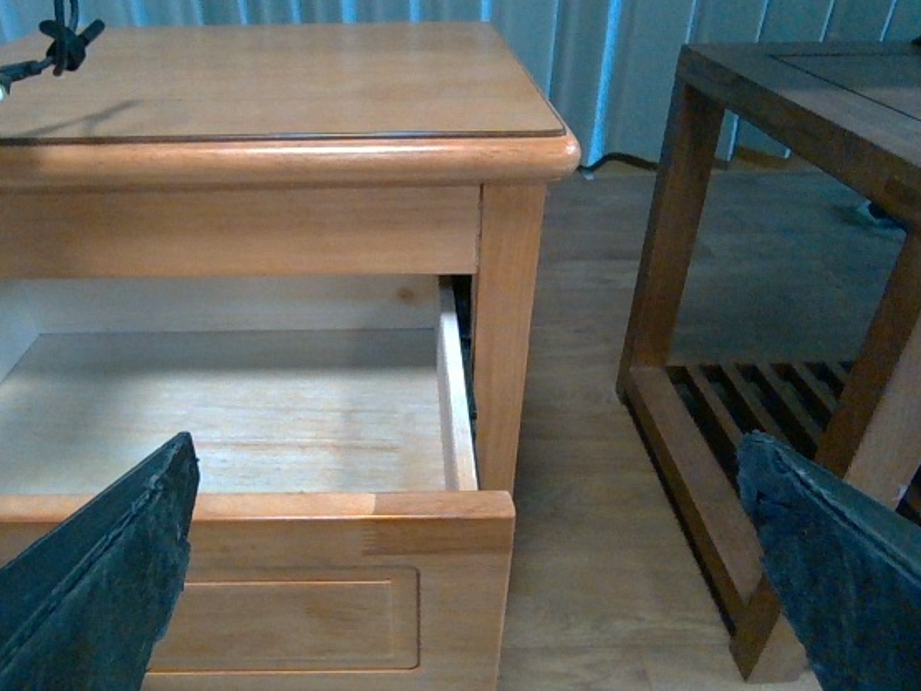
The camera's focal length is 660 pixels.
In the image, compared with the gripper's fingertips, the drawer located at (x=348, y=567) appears lower.
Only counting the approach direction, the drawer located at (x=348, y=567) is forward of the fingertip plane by 10.6 centimeters.
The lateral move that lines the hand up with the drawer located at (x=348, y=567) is 3.1 centimeters to the left.
